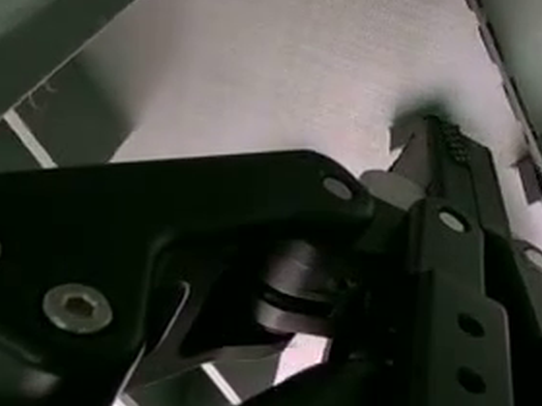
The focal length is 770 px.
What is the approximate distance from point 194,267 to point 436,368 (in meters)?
0.035

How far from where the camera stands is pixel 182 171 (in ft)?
0.347

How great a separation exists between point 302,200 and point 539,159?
0.119 meters

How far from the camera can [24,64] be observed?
0.130m

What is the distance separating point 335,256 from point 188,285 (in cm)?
2.2

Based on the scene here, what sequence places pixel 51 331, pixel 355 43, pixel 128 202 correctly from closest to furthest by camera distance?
pixel 51 331 < pixel 128 202 < pixel 355 43

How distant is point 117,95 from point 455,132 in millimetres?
111

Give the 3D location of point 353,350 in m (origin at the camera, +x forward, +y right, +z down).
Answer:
(0.109, 0.012, 0.021)

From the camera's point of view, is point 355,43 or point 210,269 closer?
point 210,269

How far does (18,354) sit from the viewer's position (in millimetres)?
73

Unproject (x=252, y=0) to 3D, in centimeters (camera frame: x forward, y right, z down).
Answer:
(21.1, -0.4, -5.4)

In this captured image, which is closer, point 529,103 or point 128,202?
point 128,202

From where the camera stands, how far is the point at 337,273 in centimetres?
11.3

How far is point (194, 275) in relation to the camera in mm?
102

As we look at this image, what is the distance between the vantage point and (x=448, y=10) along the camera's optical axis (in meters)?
0.202

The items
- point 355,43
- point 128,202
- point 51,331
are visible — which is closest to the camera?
point 51,331

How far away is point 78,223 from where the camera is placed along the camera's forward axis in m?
0.090

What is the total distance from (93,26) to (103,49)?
0.242 feet

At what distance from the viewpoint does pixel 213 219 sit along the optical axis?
0.100m

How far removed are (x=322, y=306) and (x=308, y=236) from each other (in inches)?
0.46

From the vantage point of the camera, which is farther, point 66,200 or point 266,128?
point 266,128

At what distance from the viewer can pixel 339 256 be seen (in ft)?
0.368

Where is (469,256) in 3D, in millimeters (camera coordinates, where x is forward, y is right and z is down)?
(113, 30, 8)
